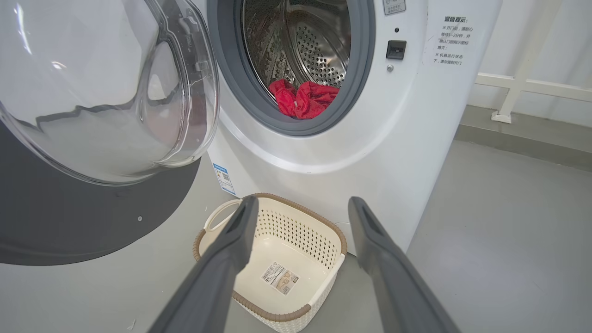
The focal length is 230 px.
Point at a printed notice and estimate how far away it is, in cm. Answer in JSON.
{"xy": [280, 278], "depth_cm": 56.4}
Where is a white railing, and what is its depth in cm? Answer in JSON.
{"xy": [516, 83], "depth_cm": 89.5}
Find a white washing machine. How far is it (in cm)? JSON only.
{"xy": [116, 103], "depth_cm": 23.7}
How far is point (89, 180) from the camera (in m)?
0.259
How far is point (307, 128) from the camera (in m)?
0.446
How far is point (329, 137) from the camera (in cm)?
43.3
